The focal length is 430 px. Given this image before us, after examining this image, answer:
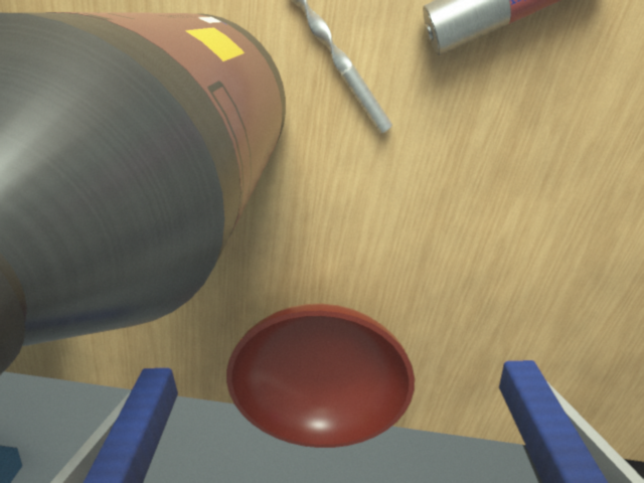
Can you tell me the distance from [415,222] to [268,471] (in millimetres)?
1903

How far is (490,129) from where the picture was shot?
183mm

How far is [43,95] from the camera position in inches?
2.56

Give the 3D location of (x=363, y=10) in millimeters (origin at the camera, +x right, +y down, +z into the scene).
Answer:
(16, -89, 164)

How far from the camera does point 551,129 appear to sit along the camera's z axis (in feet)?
0.60

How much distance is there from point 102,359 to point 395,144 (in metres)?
0.21

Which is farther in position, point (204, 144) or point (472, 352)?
point (472, 352)

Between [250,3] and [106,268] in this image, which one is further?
[250,3]

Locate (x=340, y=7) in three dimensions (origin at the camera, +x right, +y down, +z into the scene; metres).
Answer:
(0.007, -0.090, 0.164)

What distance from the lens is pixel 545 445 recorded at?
7.9cm

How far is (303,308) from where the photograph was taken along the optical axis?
0.666 feet

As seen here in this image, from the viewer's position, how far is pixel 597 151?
18.6 cm

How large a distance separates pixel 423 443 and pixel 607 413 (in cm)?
160.1

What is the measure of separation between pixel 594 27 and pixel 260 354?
0.21m

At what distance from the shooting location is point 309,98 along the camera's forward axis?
18.0cm

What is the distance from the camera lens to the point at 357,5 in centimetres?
16.3
